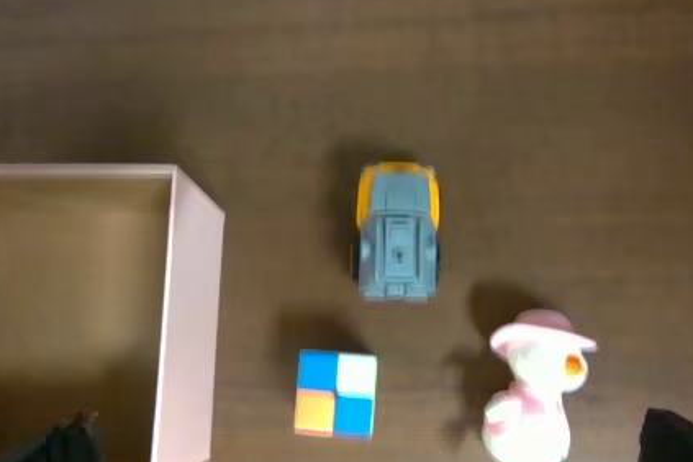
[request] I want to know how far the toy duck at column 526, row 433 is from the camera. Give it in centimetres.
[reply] The camera is 33.5 cm from the toy duck at column 526, row 433.
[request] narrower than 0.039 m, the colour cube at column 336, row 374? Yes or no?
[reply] no
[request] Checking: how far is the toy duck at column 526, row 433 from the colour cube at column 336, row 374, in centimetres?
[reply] Around 12.6 cm.
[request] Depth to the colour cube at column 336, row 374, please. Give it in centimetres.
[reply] Approximately 34.4 cm.
